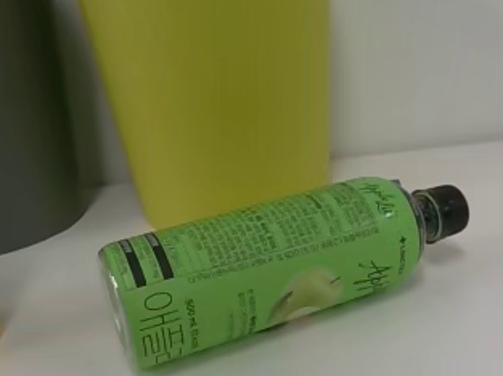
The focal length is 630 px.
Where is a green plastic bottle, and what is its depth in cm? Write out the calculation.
Position in the image: (282, 272)
Edges: (274, 201), (306, 316)
Apparent size = sqrt((306 - 274)^2 + (316 - 201)^2) = 119 px
Physical size ≈ 6.1 cm
Depth = focal length * physical size / apparent size = 630 * 6.1 / 119 = 32.3 cm
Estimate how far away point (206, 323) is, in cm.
29.8
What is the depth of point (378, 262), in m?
0.327
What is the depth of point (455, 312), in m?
0.329
